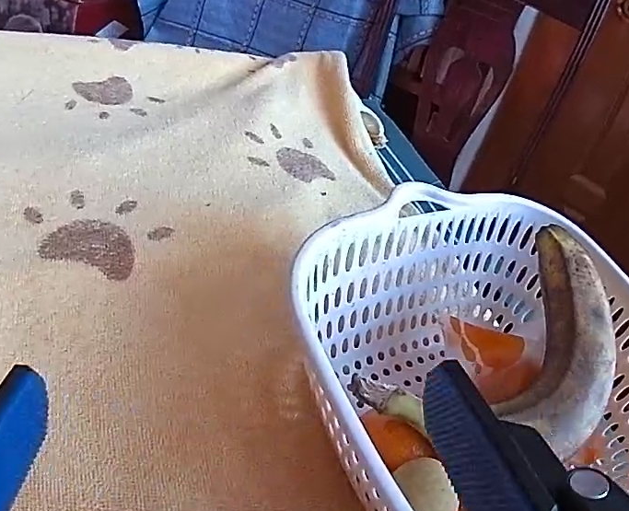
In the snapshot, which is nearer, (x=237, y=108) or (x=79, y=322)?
(x=79, y=322)

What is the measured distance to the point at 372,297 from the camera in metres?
0.255

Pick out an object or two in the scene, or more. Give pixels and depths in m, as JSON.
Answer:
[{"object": "spotted banana", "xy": [577, 338], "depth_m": 0.206}, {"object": "pale round fruit", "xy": [425, 490], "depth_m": 0.173}]

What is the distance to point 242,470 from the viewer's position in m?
0.206

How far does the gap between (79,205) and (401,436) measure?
19.3cm

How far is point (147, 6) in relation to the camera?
3.787ft

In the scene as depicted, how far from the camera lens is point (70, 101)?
0.349 m

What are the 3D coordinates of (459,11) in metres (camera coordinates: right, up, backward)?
(0.281, 0.445, -0.965)

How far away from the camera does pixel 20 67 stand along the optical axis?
13.78 inches

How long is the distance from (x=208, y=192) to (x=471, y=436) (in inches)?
9.85

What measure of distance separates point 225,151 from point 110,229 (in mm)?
111

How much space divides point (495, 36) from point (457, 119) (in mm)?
177

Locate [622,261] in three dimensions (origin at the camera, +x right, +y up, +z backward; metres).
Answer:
(0.837, -0.030, -1.378)

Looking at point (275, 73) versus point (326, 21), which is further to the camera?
point (326, 21)

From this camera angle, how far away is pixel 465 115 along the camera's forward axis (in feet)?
3.375

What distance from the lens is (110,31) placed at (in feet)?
4.186

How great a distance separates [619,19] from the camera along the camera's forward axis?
44.68 inches

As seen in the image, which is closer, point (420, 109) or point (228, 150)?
point (228, 150)
